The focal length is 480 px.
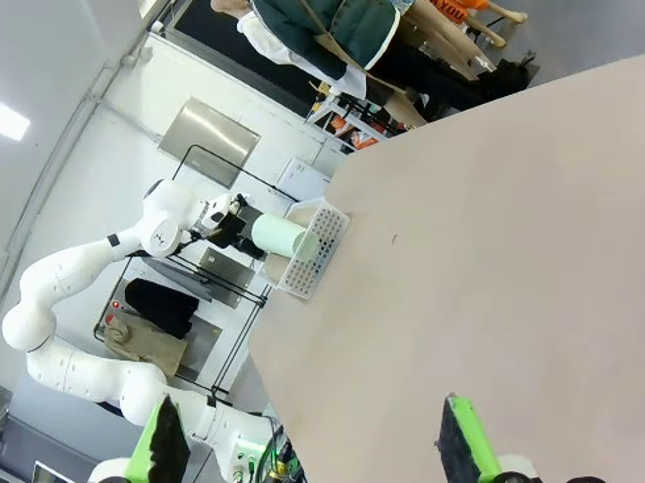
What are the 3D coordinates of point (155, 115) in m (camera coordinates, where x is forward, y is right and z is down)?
(3.920, -1.450, -1.119)

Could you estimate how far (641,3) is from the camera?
158.3cm

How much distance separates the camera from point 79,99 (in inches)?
131.00

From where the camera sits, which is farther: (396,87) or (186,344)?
(186,344)

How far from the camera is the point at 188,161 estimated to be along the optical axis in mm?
4019

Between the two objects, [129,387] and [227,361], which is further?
[227,361]

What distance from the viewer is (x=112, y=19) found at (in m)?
3.047

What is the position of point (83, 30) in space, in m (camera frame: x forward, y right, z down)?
(2.728, -1.594, -1.439)

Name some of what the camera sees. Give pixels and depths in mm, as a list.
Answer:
- green cup [279, 236]: 986 mm
- basket [311, 263]: 973 mm

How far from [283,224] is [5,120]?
2.392 m

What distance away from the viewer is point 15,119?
2.493m

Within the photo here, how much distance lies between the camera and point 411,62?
2.084m

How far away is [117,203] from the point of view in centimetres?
385.1

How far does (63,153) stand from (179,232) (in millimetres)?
3070

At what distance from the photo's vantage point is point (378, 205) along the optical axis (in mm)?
868

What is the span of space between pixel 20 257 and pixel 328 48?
320.5 centimetres

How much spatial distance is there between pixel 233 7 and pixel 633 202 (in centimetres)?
254.8

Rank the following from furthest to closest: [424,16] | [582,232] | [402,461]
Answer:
[424,16], [402,461], [582,232]
